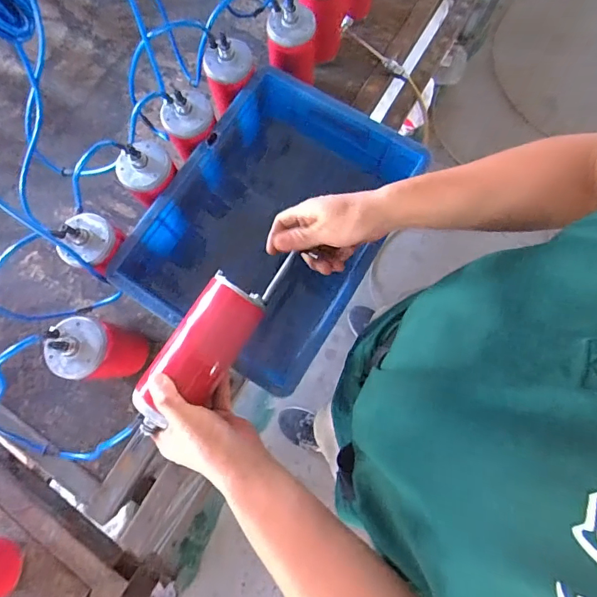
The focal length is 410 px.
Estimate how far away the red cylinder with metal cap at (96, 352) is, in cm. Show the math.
Edge pixels: (43, 348), (150, 348)
Physical size ~ 15.2 cm
Size in the image = 150 - 43 = 107 px
Distance = focal length * physical size / size in the image = 410 * 15.2 / 107 = 58.2 cm
